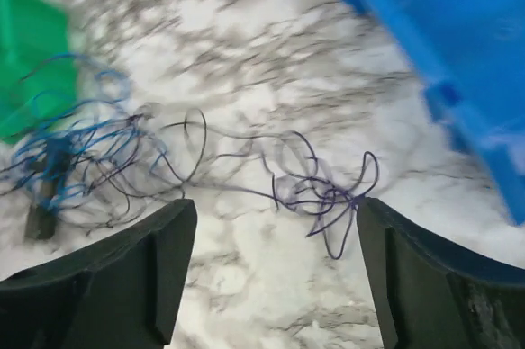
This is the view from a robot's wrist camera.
Lateral shift needed to align the end effector with the blue bin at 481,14 (cm)? Answer in JSON. Use signs: + is right.
Answer:
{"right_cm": 14.6}
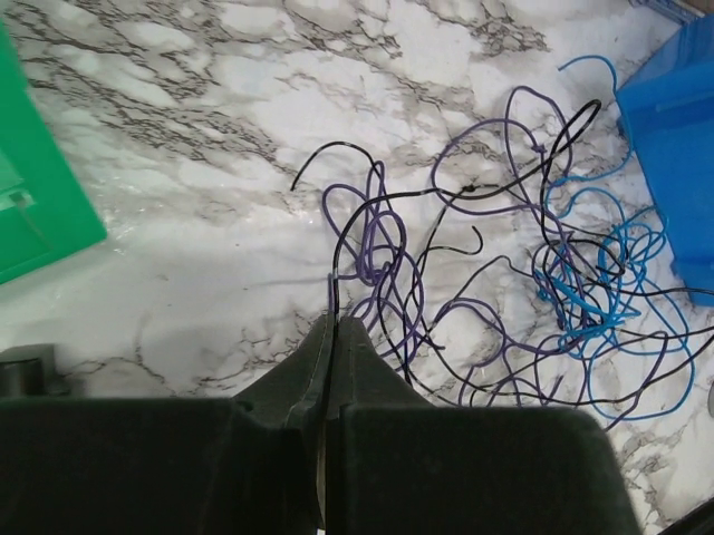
Lateral shift needed to align the end effector with the blue bin at 665,100 (cm)? Answer in JSON. Use signs: + is right.
Answer:
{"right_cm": 21.2}
